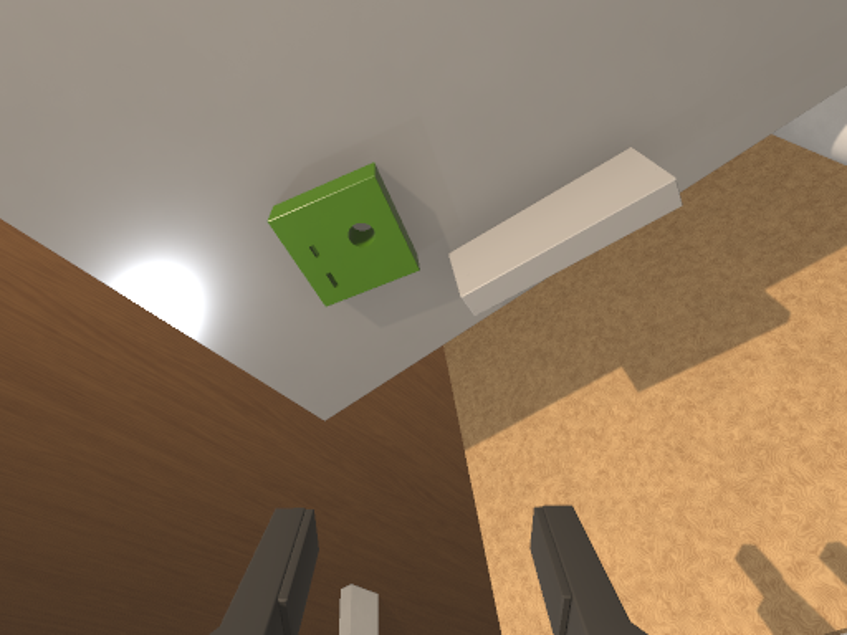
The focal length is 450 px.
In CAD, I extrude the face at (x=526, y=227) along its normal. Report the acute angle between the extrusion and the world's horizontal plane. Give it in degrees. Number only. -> 0
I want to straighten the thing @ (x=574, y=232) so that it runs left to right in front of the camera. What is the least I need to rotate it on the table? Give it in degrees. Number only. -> 32
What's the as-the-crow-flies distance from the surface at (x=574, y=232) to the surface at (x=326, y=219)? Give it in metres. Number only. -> 0.19
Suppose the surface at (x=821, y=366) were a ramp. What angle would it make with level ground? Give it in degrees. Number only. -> 90
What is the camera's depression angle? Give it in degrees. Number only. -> 51
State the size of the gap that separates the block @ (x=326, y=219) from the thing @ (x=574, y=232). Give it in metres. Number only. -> 0.03
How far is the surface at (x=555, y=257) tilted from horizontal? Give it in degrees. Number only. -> 1
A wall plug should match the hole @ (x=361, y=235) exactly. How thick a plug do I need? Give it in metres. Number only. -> 0.02
